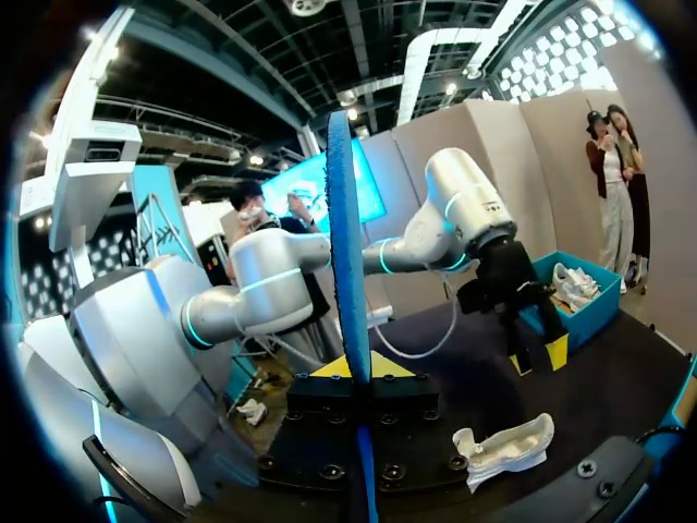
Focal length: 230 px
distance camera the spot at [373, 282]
2.26m
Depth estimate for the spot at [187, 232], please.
2.05m
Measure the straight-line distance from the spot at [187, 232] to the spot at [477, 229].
2.82m
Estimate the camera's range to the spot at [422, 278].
2.13m
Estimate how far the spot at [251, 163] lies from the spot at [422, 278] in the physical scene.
4.98m
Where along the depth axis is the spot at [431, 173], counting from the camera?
0.36m
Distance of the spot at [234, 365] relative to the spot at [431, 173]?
2.69m
